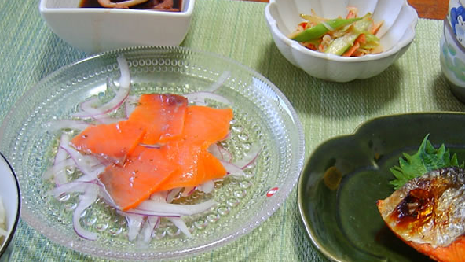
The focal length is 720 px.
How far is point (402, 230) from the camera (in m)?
0.355
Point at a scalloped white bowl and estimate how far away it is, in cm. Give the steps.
Pixel: (335, 5)
Edge pixels: (265, 12), (415, 31)
Size in pixels = √((415 - 265)² + (31 - 12)²) = 151 px
Real size ≈ 9.7 cm
Distance from the camera = focal length · real size / size in pixels = 720 · 9.7 / 151 = 46.3 cm
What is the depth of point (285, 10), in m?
0.464
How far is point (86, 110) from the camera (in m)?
0.415
